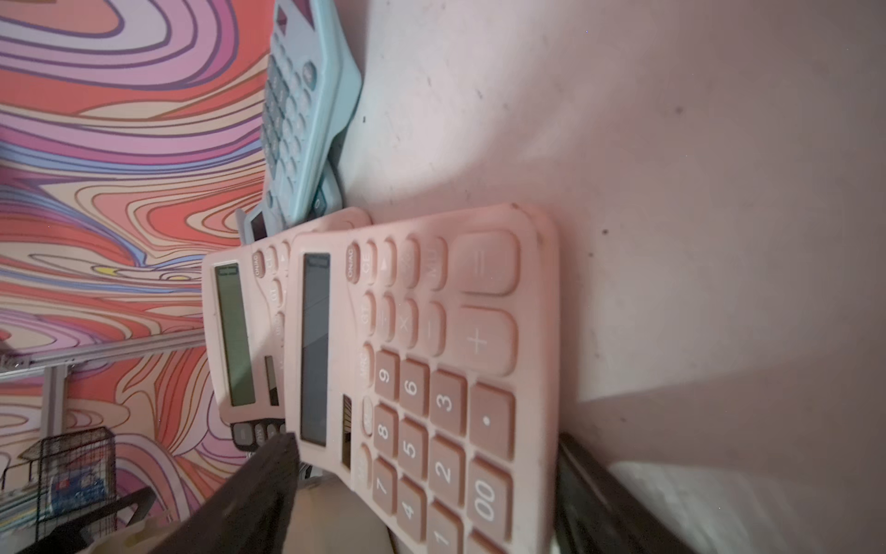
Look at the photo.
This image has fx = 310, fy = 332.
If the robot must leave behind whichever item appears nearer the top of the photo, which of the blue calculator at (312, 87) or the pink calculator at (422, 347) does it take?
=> The pink calculator
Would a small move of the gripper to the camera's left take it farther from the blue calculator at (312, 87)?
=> No
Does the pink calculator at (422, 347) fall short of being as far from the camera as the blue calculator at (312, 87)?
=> Yes
